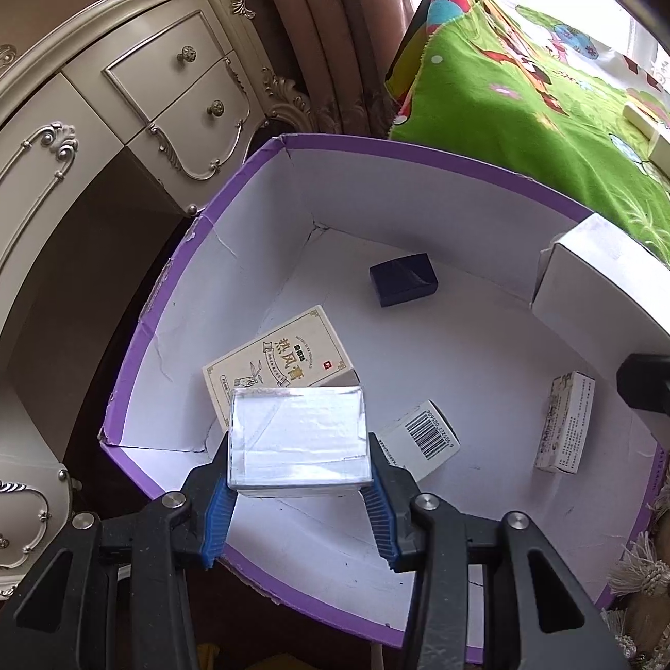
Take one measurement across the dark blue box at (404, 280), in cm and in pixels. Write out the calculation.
Real size ≈ 3.5 cm
Edge pixels: (398, 257), (410, 301)
Apparent size = √((410 − 398)² + (301 − 257)²) = 46 px
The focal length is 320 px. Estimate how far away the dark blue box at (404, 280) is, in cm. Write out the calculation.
Distance from the camera = focal length × real size ÷ apparent size = 320 × 3.5 ÷ 46 = 24.3 cm
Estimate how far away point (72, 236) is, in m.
0.630
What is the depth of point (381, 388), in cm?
23.3
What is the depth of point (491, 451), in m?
0.195
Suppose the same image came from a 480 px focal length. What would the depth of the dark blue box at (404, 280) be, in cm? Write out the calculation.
Distance from the camera = focal length × real size ÷ apparent size = 480 × 3.5 ÷ 46 = 36.5 cm
